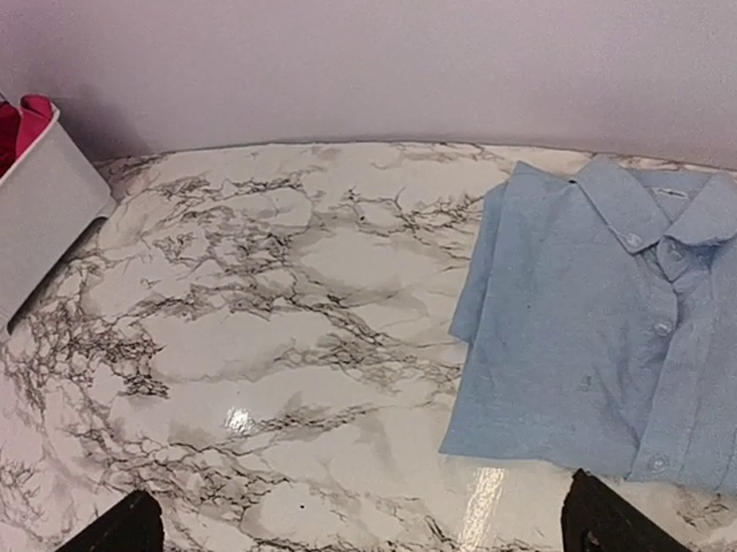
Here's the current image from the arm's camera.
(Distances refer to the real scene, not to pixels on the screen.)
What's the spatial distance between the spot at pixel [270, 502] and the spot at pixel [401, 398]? The direct distance between the spot at pixel [270, 502] and the spot at pixel [401, 398] works out to 0.12 m.
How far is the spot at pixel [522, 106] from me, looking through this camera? The spot at pixel [522, 106] appears at a camera distance of 0.39 m.
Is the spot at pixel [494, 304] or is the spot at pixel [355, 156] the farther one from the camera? Measured from the camera, the farther of the spot at pixel [494, 304] and the spot at pixel [355, 156] is the spot at pixel [355, 156].
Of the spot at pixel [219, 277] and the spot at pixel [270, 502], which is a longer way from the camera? Between the spot at pixel [219, 277] and the spot at pixel [270, 502], the greater distance from the camera belongs to the spot at pixel [219, 277].
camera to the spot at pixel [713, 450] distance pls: The distance between the camera and the spot at pixel [713, 450] comes out to 0.20 m.
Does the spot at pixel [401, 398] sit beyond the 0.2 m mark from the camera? Yes.
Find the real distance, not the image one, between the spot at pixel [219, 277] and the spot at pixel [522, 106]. The segment joining the spot at pixel [219, 277] and the spot at pixel [522, 106] has a length of 0.33 m.
